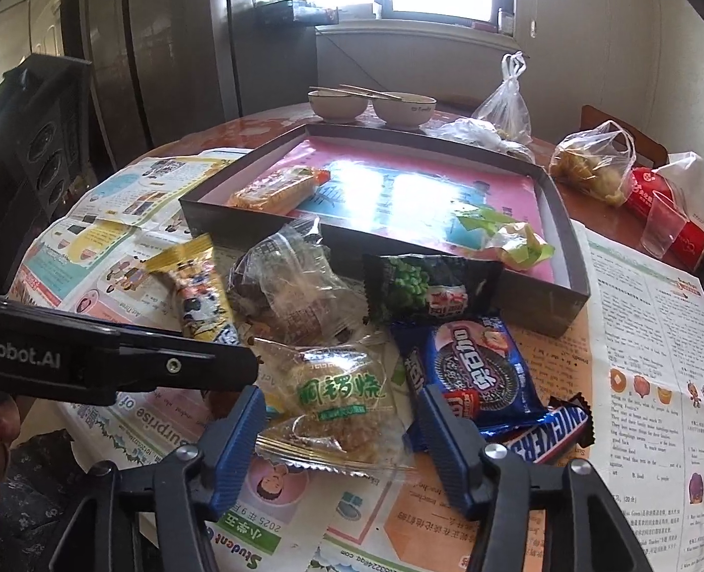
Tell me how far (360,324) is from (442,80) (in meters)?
1.32

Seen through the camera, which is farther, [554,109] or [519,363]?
[554,109]

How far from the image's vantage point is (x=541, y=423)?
112 mm

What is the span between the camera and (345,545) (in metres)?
0.09

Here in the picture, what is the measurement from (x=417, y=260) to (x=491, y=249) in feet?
0.23

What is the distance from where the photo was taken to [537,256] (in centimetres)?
16.4

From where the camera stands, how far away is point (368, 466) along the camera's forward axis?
0.359 ft

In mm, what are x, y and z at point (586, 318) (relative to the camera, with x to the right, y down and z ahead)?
(174, 20, 179)

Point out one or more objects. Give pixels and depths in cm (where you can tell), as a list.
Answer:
- blue Oreo pack [472,371]: 12.7 cm
- green pea pack [426,286]: 14.8 cm
- clear cake pack [295,286]
- orange snack [275,190]: 22.7 cm
- dark shallow box [567,281]
- plastic cup [668,215]

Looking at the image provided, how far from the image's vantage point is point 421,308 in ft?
0.48

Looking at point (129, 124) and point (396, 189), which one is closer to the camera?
point (396, 189)

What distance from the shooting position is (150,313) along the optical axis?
0.593ft

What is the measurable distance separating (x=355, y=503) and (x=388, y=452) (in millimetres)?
28

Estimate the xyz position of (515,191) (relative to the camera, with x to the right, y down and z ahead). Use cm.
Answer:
(17.4, -10.3, 28.6)

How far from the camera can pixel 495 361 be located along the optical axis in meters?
0.13

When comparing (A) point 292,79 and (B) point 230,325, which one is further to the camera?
(A) point 292,79

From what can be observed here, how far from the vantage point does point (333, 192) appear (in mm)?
274

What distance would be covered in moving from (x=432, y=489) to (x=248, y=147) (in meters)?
0.48
